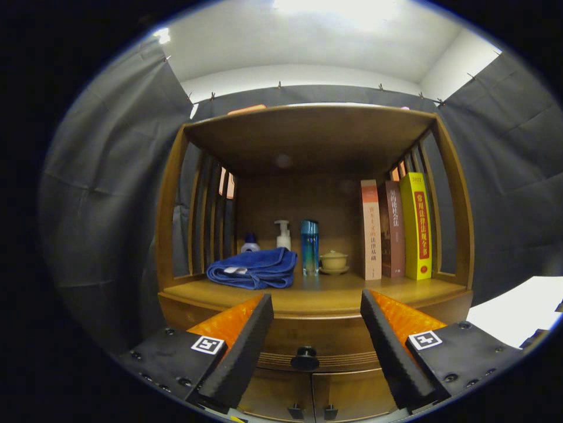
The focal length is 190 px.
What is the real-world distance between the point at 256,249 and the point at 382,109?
583 millimetres

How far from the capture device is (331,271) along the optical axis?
1.716ft

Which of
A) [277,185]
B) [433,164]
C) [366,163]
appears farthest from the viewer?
[433,164]

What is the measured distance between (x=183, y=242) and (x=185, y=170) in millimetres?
518

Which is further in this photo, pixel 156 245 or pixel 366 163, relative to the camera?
pixel 366 163

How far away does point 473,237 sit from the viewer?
0.199 meters

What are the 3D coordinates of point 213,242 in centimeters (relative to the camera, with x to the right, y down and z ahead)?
(-20.1, 10.1, 52.7)

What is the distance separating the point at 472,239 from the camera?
199 millimetres

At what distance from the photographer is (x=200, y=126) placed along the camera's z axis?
38.1cm

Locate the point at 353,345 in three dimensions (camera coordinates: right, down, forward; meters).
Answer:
(0.102, 0.240, 0.214)

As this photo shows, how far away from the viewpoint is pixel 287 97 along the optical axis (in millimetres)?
1260

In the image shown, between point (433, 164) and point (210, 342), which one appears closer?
point (210, 342)

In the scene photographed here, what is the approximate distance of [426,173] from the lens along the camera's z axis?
36.1 cm

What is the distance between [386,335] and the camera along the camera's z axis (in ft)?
0.216

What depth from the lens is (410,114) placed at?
0.292m

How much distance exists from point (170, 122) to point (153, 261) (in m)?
1.015

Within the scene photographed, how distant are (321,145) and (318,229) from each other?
318mm

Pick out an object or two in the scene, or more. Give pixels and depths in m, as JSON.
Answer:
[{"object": "countertop", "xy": [318, 293], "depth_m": 0.339}, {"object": "white pump bottle", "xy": [284, 235], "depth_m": 0.622}, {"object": "folded blue towel", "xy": [254, 268], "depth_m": 0.405}, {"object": "blue tumbler", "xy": [309, 246], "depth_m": 0.580}, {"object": "dark round knob", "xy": [304, 357], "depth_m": 0.191}, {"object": "small blue-capped bottle", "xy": [248, 242], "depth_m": 0.638}]
